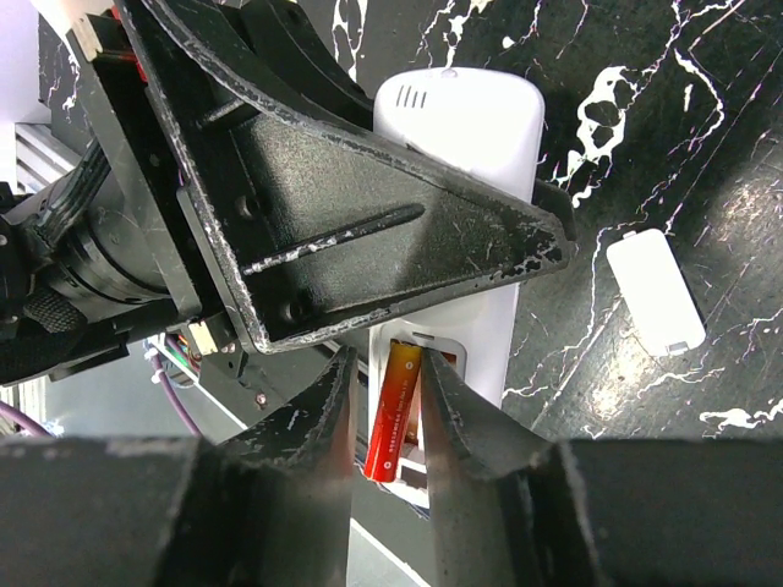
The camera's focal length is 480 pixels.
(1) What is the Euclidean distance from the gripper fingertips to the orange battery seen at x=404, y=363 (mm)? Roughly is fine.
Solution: The fingertips are 5 millimetres from the orange battery seen at x=404, y=363.
